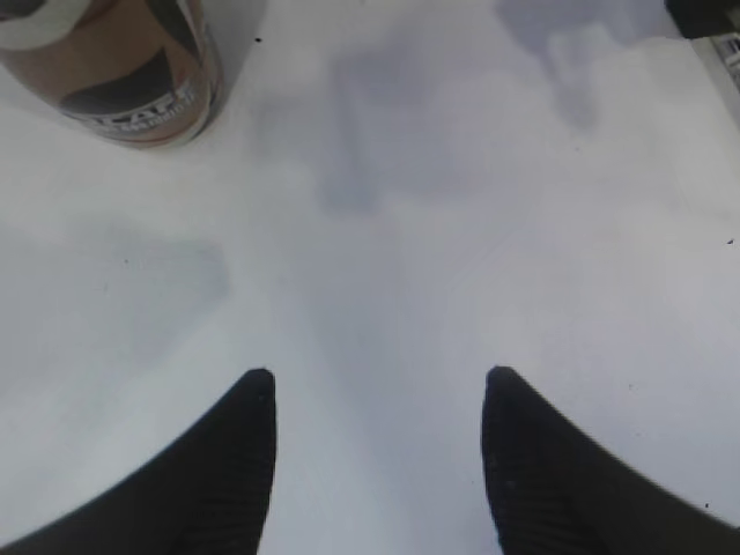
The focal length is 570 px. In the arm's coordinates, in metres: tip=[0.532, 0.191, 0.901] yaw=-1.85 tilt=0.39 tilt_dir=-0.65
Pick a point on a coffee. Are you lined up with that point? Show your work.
Coffee: pixel (117, 69)
Where the gripper would land: (333, 331)
Gap right in the image: about -0.062 m
Gap up in the image: about 0.079 m
Image right, in the arm's axes = (cos(yaw), sin(yaw)) = (cos(-1.85), sin(-1.85)) = (-0.276, -0.961)
Image up, in the arm's axes = (-sin(yaw), cos(yaw)) = (0.961, -0.276)
Move = gap right * image right + gap up * image up = -0.062 * (-0.276, -0.961) + 0.079 * (0.961, -0.276) = (0.093, 0.038) m
New position = tip + move = (0.532, 0.191) + (0.093, 0.038) = (0.625, 0.229) m
Distance to move = sqrt(0.093^2 + 0.038^2) = 0.100 m
Lined up (within 0.02 m)? 0.100 >= 0.02, so no
